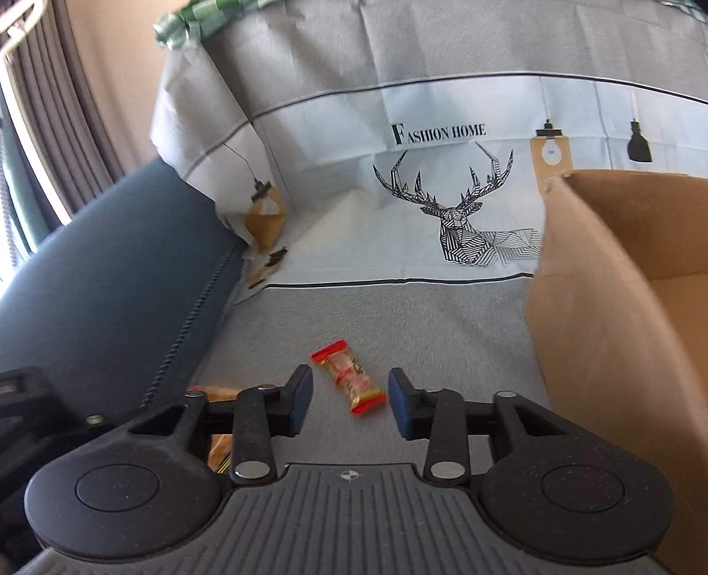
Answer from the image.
depth from camera for the spot at column 390, row 460
(in centimetres) Just the number. 19.3
depth from camera for the spot at column 421, row 196
(in centimetres) Just the number. 42.4
depth from camera for the spot at column 631, row 320
(in centimetres) Just the number. 9.8
depth from camera for the spot at column 585, row 346
(in centimetres) Just the number. 14.3
depth from camera for the spot at column 553, row 170
(in centimetres) Just the number. 36.7
depth from camera for the spot at column 262, row 286
(in centimetres) Just the number. 35.8
Distance of the spot at column 469, row 235 from the lens? (in centimetres) Just the number. 35.6
Please estimate how far the spot at column 631, row 320 lies from the spot at column 390, row 460. (in centimetres) Just the number. 16.1
